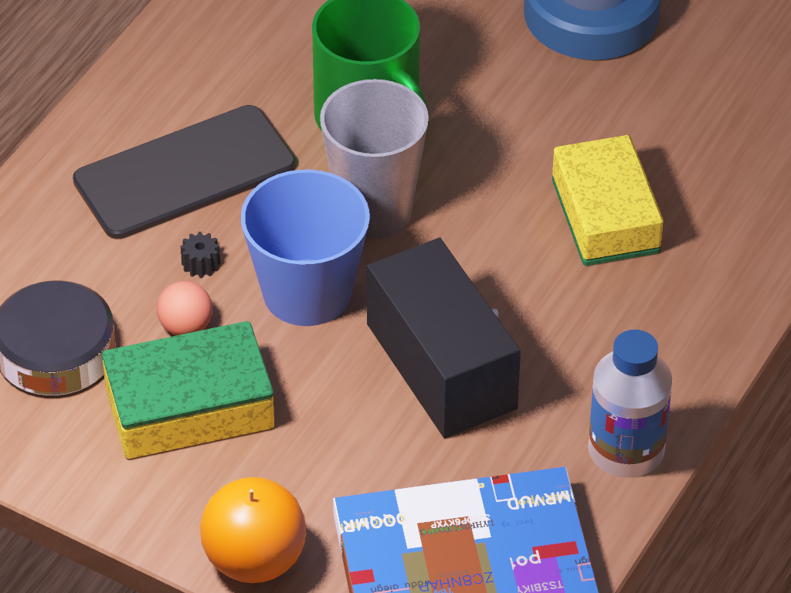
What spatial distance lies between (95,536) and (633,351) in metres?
0.386

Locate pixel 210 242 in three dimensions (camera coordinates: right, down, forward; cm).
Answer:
(-13.4, -4.0, 234.8)

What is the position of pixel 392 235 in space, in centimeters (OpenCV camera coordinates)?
(-0.3, -4.5, 237.9)

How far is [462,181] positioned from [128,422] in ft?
1.165

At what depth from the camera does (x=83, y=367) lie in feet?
7.411

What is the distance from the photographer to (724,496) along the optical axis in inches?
118.40

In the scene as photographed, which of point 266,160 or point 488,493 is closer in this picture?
point 488,493

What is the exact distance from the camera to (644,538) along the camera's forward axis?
7.205 feet

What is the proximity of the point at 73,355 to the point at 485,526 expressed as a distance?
0.317m

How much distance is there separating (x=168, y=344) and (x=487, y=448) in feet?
0.769

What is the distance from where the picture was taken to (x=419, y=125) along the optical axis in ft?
7.671

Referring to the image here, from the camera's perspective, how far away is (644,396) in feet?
7.127

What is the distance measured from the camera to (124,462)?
7.341ft

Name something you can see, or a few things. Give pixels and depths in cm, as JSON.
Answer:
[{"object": "cup", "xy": [305, 243], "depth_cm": 234.8}, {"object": "gear", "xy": [200, 255], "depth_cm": 233.9}]

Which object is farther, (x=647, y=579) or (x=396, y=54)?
(x=647, y=579)

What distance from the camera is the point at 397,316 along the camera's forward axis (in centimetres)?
225.1

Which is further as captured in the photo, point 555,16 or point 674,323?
point 555,16

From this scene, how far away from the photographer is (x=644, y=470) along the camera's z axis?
2.228m
